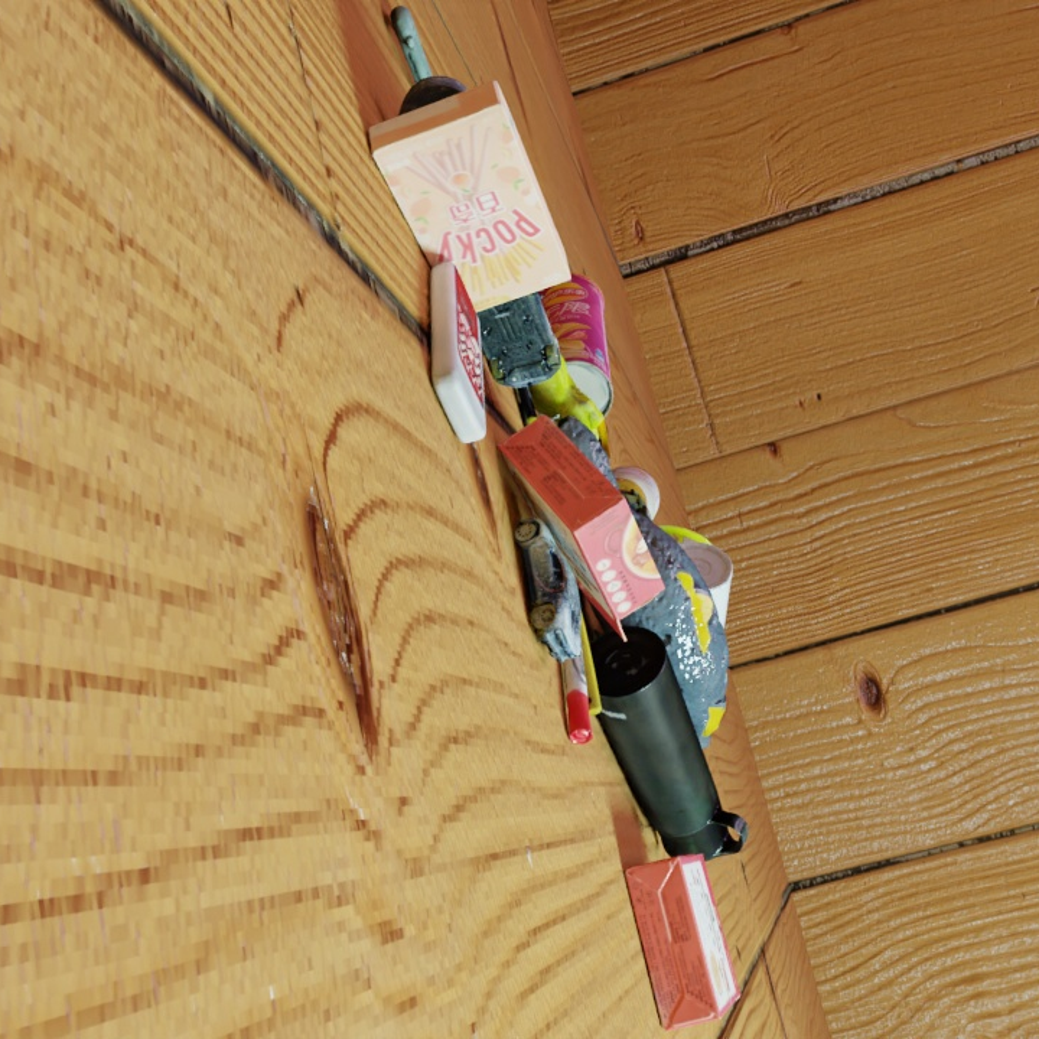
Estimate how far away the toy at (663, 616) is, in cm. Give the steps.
Edge pixels: (560, 421), (715, 733)
Physical size across the line of sight ≈ 28.8 cm
Size in the image = √((715 − 560)² + (733 − 421)²) = 348 px
Focal length ≈ 1320 px
Depth = focal length × physical size / size in the image = 1320 × 28.8 / 348 = 109.2 cm
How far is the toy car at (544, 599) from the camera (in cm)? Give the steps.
Edge pixels: (538, 520), (562, 663)
Physical size across the line of sight ≈ 9.7 cm
Size in the image = √((562 − 538)² + (663 − 520)²) = 145 px
Depth = focal length × physical size / size in the image = 1320 × 9.7 / 145 = 88.3 cm
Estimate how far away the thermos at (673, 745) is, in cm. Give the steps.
Edge pixels: (608, 633), (710, 858)
Physical size across the line of sight ≈ 19.7 cm
Size in the image = √((710 − 608)² + (858 − 633)²) = 247 px
Depth = focal length × physical size / size in the image = 1320 × 19.7 / 247 = 105.3 cm
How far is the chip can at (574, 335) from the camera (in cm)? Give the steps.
Edge pixels: (563, 283), (611, 412)
Physical size across the line of sight ≈ 12.9 cm
Size in the image = √((611 − 563)² + (412 − 283)²) = 138 px
Depth = focal length × physical size / size in the image = 1320 × 12.9 / 138 = 123.4 cm
